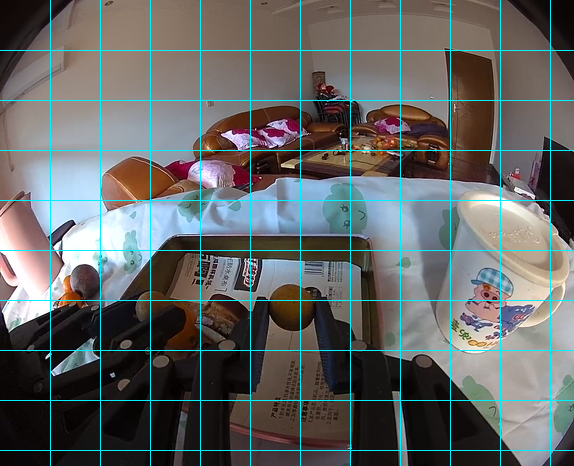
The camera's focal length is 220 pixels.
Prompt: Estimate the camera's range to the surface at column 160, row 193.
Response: Around 1012 mm

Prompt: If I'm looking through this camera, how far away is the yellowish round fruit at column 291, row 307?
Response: Around 112 mm

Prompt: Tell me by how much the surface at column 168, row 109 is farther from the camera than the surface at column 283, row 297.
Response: Around 1746 mm

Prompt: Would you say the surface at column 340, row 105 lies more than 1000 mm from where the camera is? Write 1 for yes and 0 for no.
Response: 1

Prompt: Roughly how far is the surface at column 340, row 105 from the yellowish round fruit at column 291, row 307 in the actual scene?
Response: Around 4036 mm

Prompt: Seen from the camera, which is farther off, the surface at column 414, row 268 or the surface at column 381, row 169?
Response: The surface at column 381, row 169

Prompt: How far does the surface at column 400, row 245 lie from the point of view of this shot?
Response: Around 193 mm

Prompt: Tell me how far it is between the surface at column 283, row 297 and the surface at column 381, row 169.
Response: Around 1465 mm

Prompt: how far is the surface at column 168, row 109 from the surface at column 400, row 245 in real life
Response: Around 2725 mm

